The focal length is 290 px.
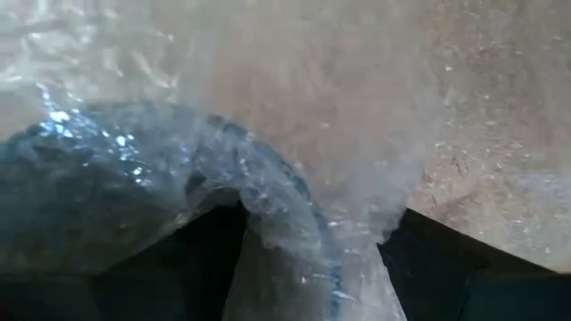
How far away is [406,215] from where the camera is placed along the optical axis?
0.086m

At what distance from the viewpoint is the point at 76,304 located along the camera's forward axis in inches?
1.34

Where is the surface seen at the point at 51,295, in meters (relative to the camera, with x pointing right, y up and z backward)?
(-0.027, -0.016, -0.034)

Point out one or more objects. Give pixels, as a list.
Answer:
- bubble wrap (284, 226)

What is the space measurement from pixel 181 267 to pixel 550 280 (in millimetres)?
62

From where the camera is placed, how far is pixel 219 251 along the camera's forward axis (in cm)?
7.4

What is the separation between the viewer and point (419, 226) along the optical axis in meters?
0.079

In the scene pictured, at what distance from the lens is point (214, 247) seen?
70 millimetres

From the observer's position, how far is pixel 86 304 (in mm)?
34

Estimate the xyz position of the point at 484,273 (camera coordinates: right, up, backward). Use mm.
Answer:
(39, -22, -56)

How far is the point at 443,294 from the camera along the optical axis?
0.067 m

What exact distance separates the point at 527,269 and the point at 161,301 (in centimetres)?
7.0

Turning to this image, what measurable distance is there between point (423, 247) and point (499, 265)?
17 mm

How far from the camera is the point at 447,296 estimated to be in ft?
0.217
